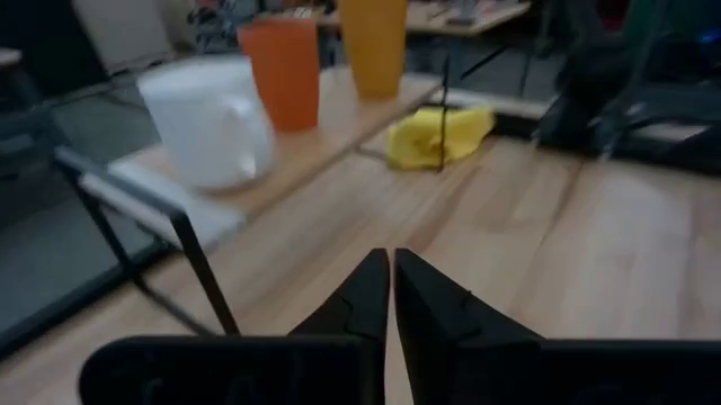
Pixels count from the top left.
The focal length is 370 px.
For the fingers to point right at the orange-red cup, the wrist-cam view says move up.
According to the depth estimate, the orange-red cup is 34.6 centimetres from the camera.
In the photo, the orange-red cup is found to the left of the gripper.
